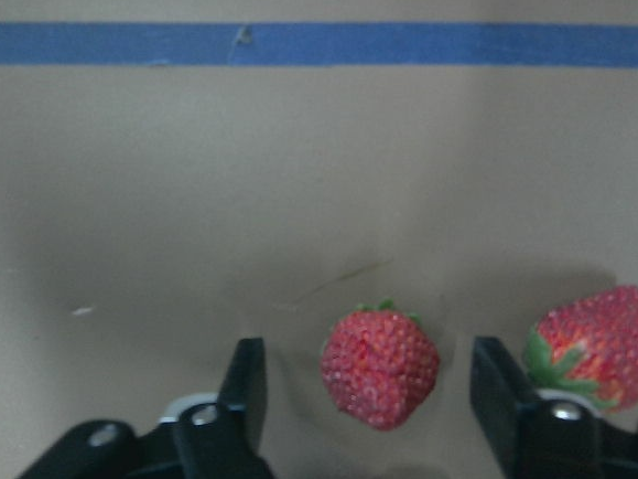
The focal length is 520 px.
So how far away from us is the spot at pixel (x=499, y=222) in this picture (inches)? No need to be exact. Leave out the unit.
5
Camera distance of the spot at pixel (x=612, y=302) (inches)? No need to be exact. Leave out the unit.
5
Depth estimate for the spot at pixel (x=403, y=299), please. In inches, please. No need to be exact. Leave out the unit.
6
